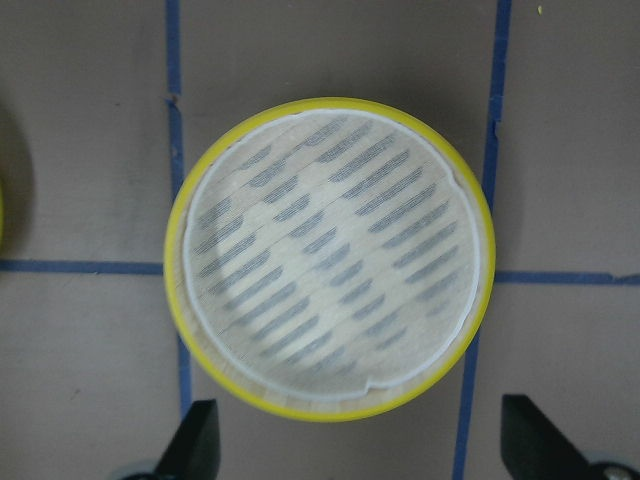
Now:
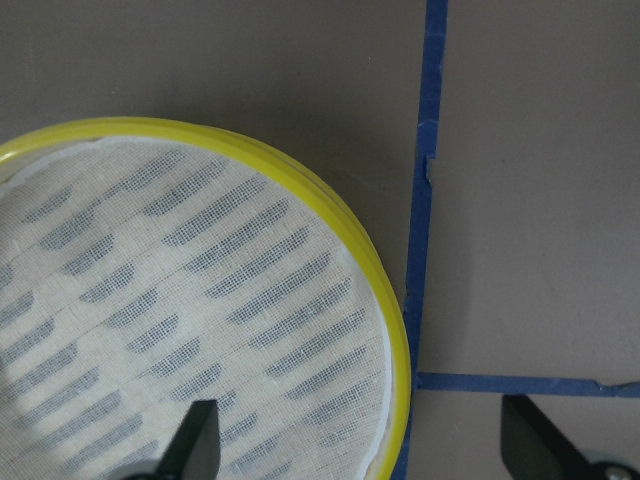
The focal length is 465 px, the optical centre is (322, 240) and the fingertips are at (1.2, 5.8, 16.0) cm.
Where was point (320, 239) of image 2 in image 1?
[431, 174]
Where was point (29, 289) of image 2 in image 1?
[241, 213]
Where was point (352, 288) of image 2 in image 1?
[451, 206]
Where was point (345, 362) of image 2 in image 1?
[445, 256]
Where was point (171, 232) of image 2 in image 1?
[336, 172]
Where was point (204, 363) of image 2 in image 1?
[353, 260]
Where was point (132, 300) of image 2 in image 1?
[308, 219]
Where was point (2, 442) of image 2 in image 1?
[218, 318]
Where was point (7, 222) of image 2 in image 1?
[231, 169]
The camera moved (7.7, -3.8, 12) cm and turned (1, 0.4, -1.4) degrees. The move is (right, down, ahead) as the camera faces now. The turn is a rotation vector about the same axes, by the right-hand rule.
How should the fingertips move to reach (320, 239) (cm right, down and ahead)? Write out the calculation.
In image 1: (431, 174)
Lens distortion: small
Without the rotation = (431, 174) rotated by (-1, -0.4, 1.4) degrees = (429, 185)
Parallax in x = 429 - 320 = 109 px
Pixels from centre = 429 - 322 = 107 px
Depth = (focal length * move right - pixels from centre * move ahead) / parallax = (465 * 7.7 - 107 * 12) / 109 = (3580.5 - 1284) / 109 = 2296.5 / 109 = 21.1 cm
Right of the camera = (x - centre x) * depth / focal length = (320 - 322) * 21.1 / 465 = -0.1 cm
Down from the camera = (y - centre y) * depth / focal length = (239 - 240) * 21.1 / 465 = 0.0 cm
Offset = (right, down, depth) - fingertips = (-0.1, 0.0, 21.1) - (1.2, 5.8, 16.0) = (-1.3, -5.8, 5.1) cm
Between the fingers? no
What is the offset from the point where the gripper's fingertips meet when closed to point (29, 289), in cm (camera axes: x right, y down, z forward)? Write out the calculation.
In image 1: (241, 213)
Lens distortion: small
Without the rotation = (241, 213) rotated by (-1, -0.4, 1.4) degrees = (238, 219)
Parallax in x = 238 - 29 = 209 px
Pixels from centre = 238 - 322 = -84 px
Depth = (focal length * move right - pixels from centre * move ahead) / parallax = (465 * 7.7 - (-84) * 12) / 209 = (3580.5 - (-1008)) / 209 = 4588.5 / 209 = 22.0 cm
Right of the camera = (x - centre x) * depth / focal length = (29 - 322) * 22.0 / 465 = -13.9 cm
Down from the camera = (y - centre y) * depth / focal length = (289 - 240) * 22.0 / 465 = 2.3 cm
Offset = (right, down, depth) - fingertips = (-13.9, 2.3, 22.0) - (1.2, 5.8, 16.0) = (-15.1, -3.5, 6.0) cm
Between the fingers? no
